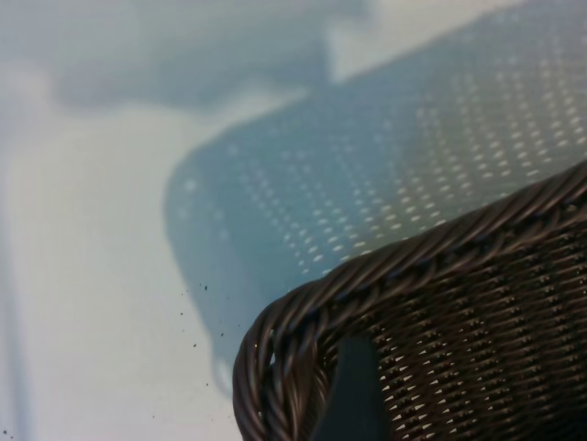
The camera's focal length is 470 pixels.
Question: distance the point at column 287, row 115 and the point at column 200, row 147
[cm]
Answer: About 4.0 cm.

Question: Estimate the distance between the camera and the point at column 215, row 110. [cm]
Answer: About 20.4 cm.

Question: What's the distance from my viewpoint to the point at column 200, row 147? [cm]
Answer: About 20.6 cm.

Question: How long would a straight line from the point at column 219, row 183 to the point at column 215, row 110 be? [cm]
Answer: About 3.1 cm.

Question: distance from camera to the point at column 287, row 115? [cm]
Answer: About 20.5 cm.

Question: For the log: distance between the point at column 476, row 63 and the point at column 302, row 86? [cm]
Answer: About 7.6 cm.

